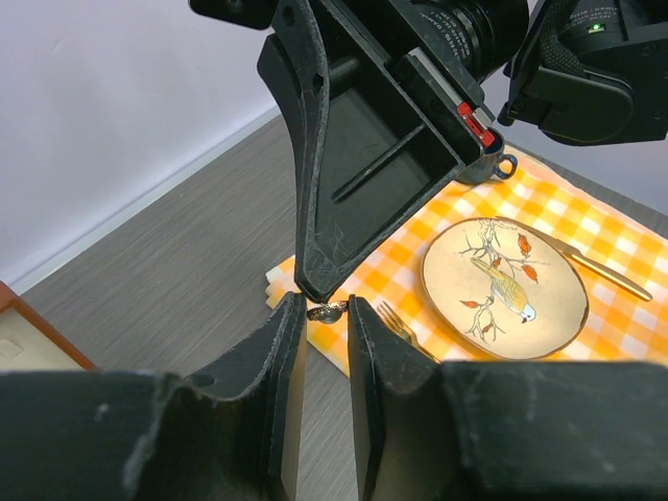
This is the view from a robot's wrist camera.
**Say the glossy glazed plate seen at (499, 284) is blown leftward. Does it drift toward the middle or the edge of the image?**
The middle.

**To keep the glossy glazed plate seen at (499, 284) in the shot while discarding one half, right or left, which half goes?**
Left.

